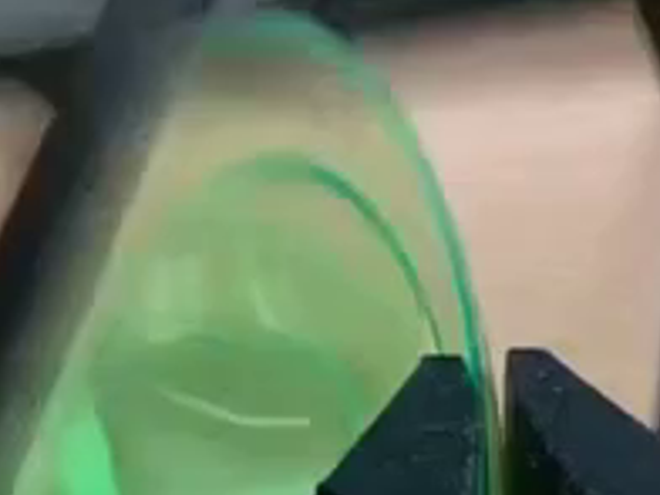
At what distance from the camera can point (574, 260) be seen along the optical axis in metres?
0.241

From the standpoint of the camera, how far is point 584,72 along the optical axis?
0.898 ft

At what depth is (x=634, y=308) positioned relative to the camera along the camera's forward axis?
0.744 ft

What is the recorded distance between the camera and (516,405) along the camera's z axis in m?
0.093

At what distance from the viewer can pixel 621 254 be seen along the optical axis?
0.773 ft

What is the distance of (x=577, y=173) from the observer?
25.5 centimetres
